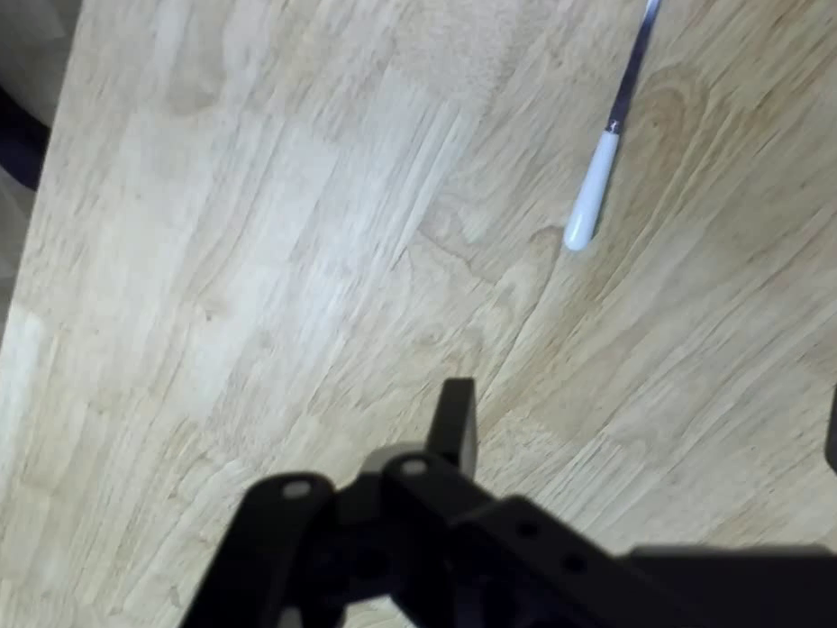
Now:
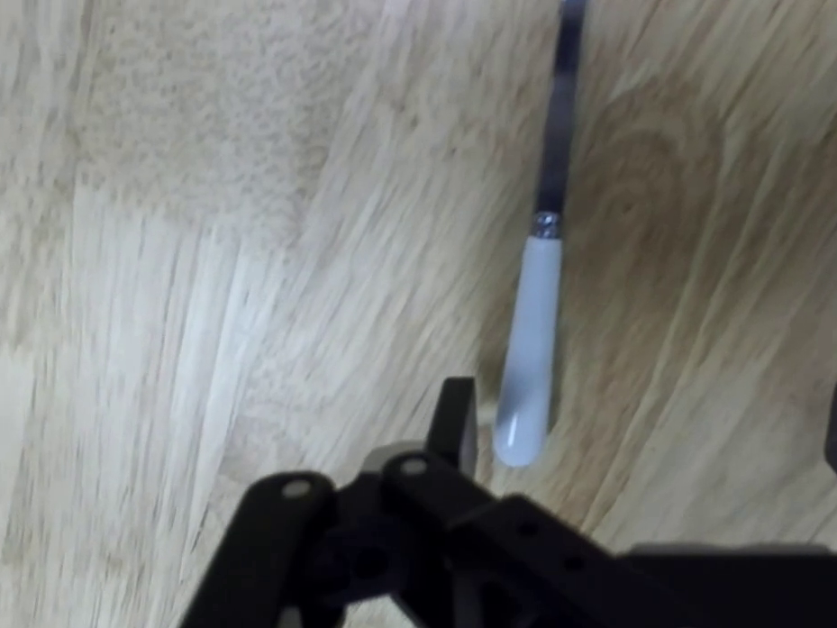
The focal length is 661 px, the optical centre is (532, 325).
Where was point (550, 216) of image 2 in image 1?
[616, 123]
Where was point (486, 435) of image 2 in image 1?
[560, 234]
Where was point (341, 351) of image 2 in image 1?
[496, 174]
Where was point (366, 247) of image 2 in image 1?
[522, 122]
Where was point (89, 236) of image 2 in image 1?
[387, 92]
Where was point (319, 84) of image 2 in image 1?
[518, 37]
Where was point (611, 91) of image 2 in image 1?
[658, 65]
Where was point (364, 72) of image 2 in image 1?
[541, 35]
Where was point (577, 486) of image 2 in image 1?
[601, 271]
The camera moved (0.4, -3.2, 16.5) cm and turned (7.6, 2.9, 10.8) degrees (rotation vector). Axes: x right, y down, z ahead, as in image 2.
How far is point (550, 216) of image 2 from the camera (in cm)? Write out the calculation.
Same point in image 1: (616, 123)
Lens distortion: small
Corrected for the turn = (616, 123) rotated by (-7.6, -2.9, -10.8) degrees = (550, 207)
Shift in y = 207 - 216 = -9 px, too small to triangulate
Depth ≈ 15.1 cm
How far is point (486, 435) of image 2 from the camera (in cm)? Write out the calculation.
Same point in image 1: (560, 234)
Lens distortion: small
Corrected for the turn = (560, 234) rotated by (-7.6, -2.9, -10.8) degrees = (517, 321)
Shift in y = 321 - 435 = -114 px
Pixels from centre = 321 - 325 = -4 px
Depth = (focal length * move down - pixels from centre * move ahead) / shift = (661 * (-3.2) - (-4) * 16.5) / (-114) = (-2115.2 - (-66)) / (-114) = -2049.2 / (-114) = 18.0 cm
